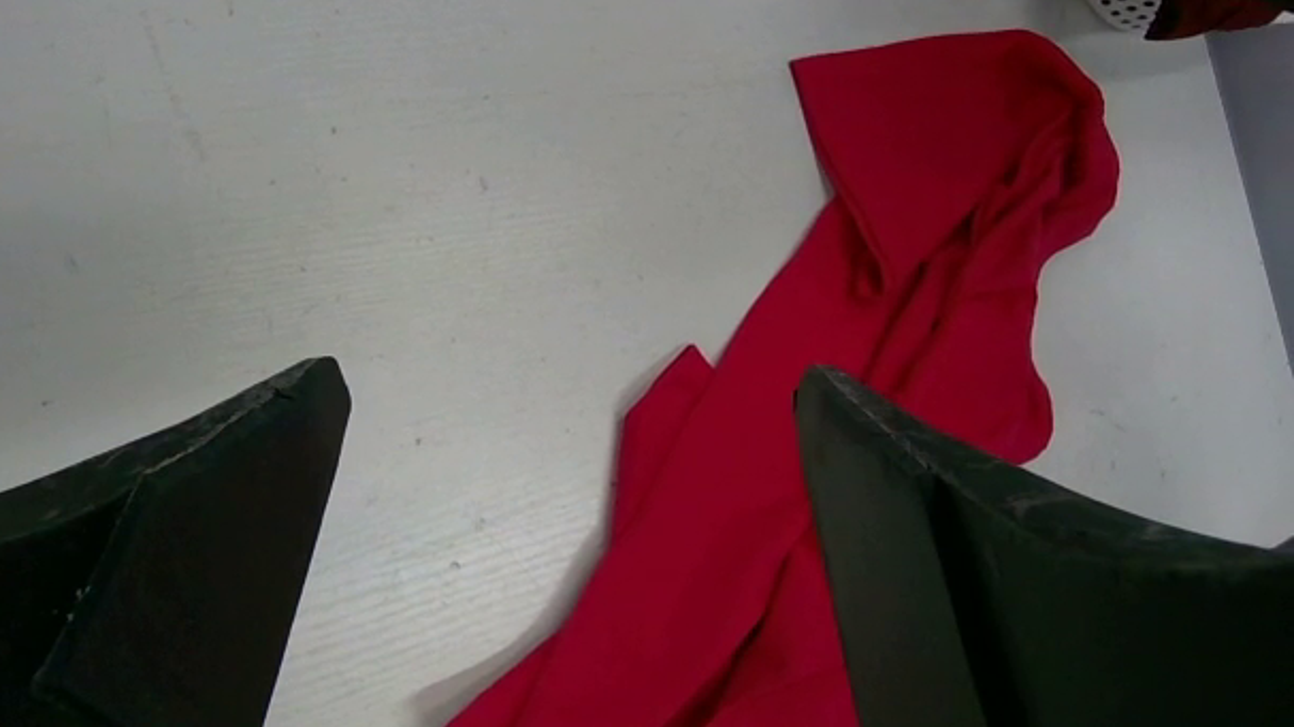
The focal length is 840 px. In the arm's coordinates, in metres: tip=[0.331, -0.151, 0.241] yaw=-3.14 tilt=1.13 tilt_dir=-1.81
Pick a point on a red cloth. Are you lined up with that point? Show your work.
Red cloth: pixel (689, 674)
Spot straight below the gripper: (348, 418)
Gap right in the image ≈ 0.147 m
Gap up in the image ≈ -0.110 m
Image right, in the arm's axes = (cos(yaw), sin(yaw)) = (cos(-3.14), sin(-3.14)) = (-1.000, -0.002)
Image up, in the arm's axes = (-sin(yaw), cos(yaw)) = (0.002, -1.000)
Move = gap right * image right + gap up * image up = 0.147 * (-1.000, -0.002) + (-0.110) * (0.002, -1.000) = (-0.147, 0.110) m
New position = tip + move = (0.331, -0.151) + (-0.147, 0.110) = (0.184, -0.041) m
Distance to move = sqrt((-0.147)^2 + 0.110^2) = 0.184 m
Lined up (within 0.02 m)? 0.184 >= 0.02, so no
